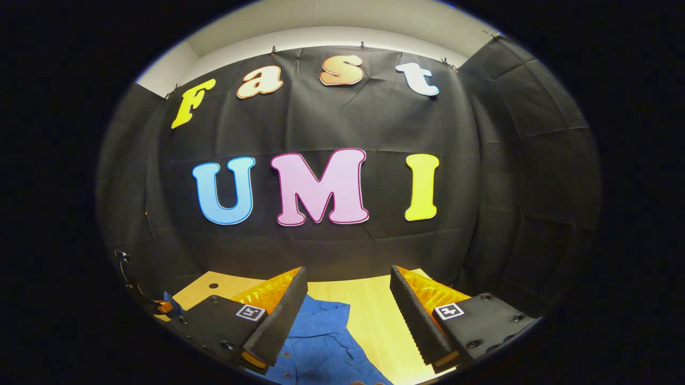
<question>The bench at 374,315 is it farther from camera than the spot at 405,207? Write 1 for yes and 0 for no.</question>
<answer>0</answer>
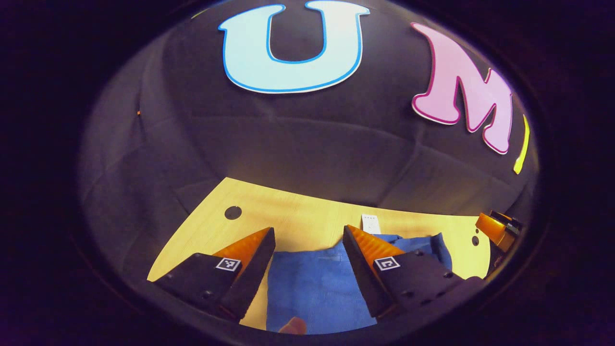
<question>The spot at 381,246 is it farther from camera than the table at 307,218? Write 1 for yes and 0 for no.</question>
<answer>0</answer>
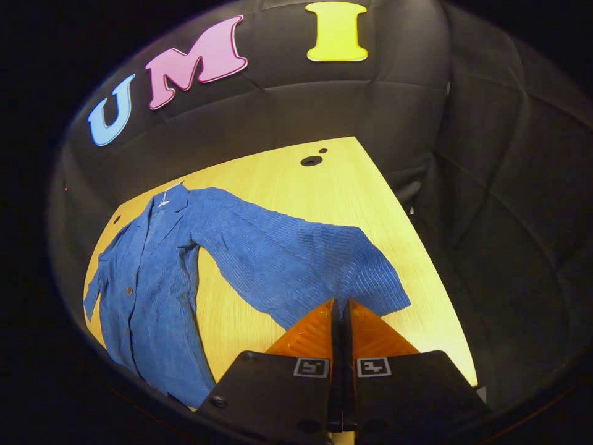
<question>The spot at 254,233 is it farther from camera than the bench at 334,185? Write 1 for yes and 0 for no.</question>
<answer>0</answer>
